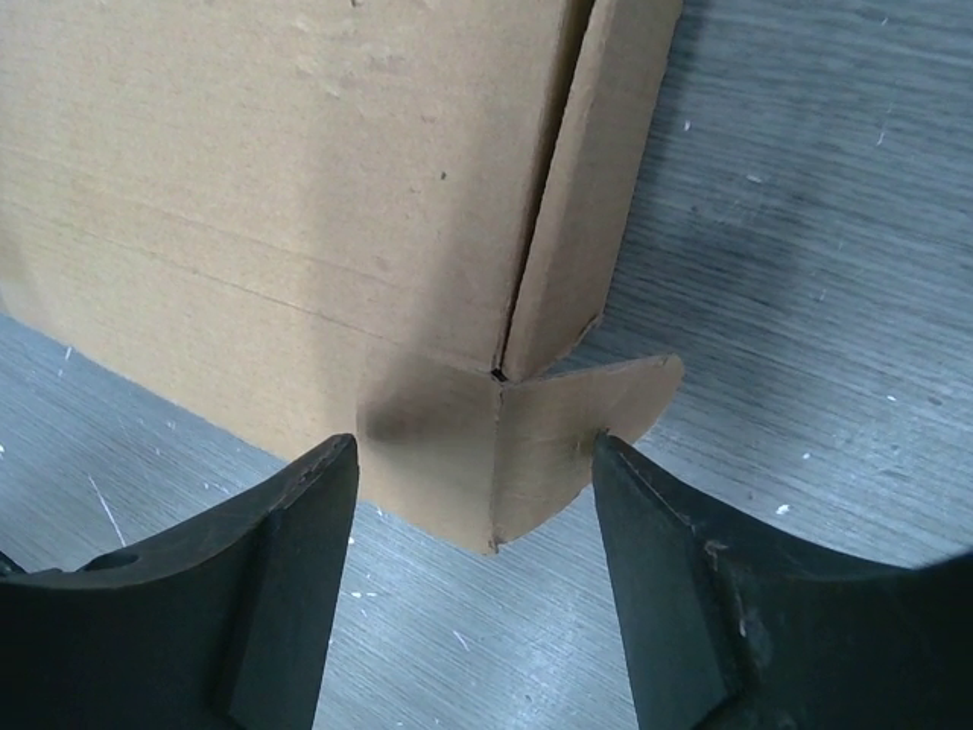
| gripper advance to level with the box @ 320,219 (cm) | 2.9 |
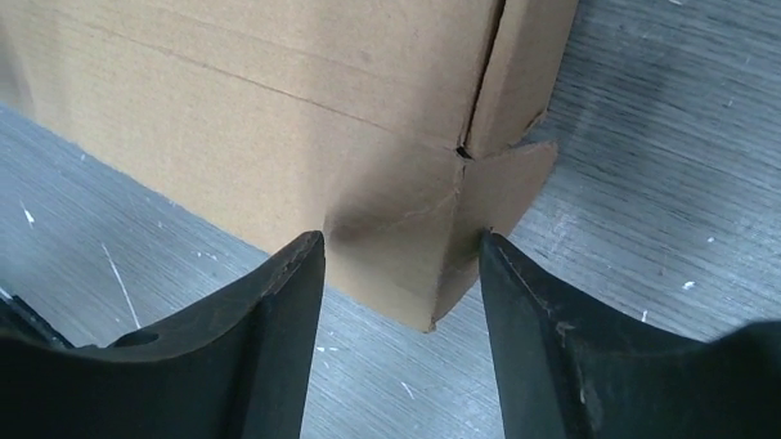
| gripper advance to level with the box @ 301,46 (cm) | 3.0 |
